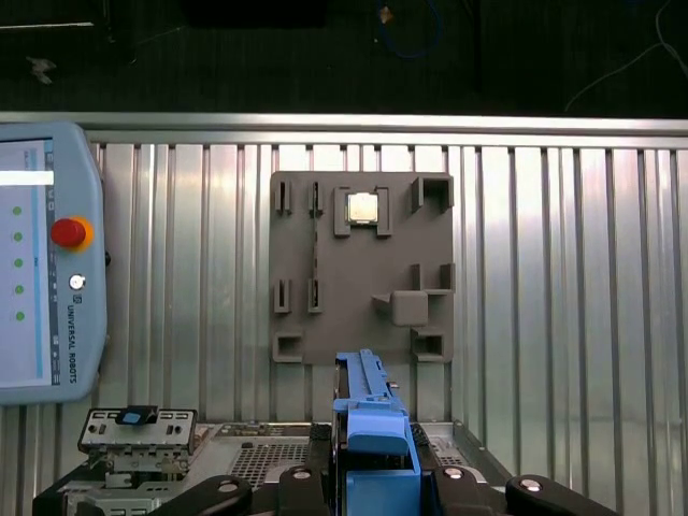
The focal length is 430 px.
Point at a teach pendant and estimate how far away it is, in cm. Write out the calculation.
Position in the image: (43, 270)
Edges: (53, 122), (53, 401)
Size in the image = 401 - 122 = 279 px
Real size ≈ 29.2 cm
Depth = focal length * real size / size in the image = 430 * 29.2 / 279 = 45.0 cm
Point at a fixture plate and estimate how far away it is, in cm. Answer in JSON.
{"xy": [360, 270], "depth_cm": 47.9}
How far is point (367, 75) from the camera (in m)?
1.348
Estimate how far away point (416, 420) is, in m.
0.480
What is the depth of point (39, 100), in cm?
131.5
